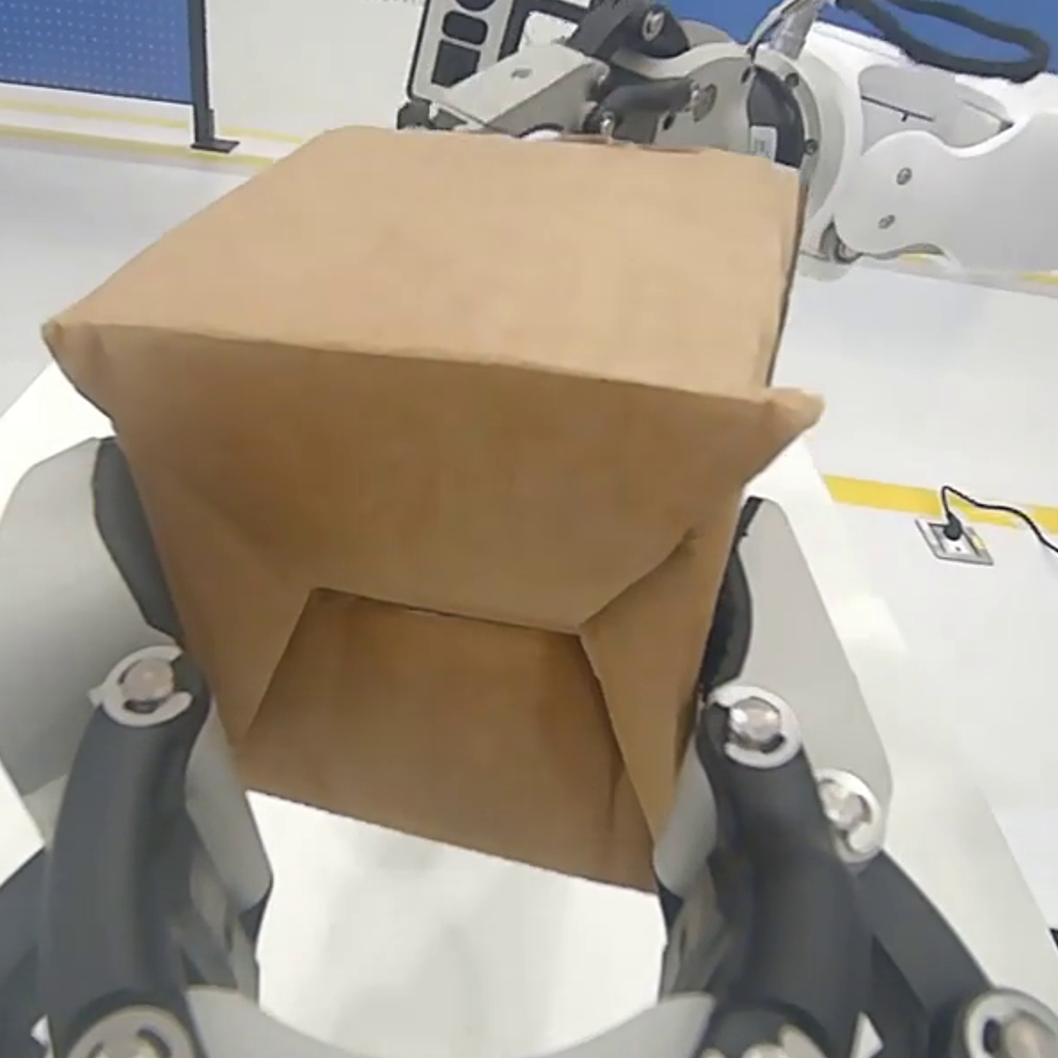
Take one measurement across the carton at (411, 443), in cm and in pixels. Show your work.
Physical size ≈ 10.3 cm
Endpoints: (315, 807), (494, 135)
Size in pixels = √((494 − 315)² + (807 − 135)²) = 695 px
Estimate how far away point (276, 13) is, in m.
2.729
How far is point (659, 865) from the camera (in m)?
0.096
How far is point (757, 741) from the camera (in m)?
0.087
